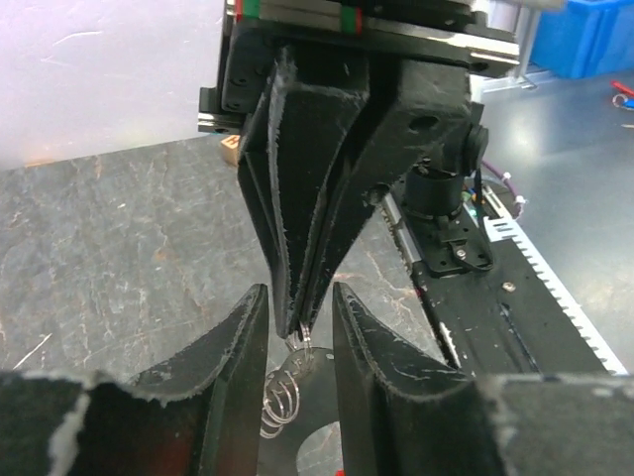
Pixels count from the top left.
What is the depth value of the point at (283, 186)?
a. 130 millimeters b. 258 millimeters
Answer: a.
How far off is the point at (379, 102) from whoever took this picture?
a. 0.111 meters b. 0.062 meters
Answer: a.
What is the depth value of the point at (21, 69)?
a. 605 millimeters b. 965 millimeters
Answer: a.
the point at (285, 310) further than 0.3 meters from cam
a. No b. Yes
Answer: a.
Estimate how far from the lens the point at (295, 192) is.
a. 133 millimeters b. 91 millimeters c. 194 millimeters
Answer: a.
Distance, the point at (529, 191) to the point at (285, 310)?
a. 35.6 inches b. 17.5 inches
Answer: b.
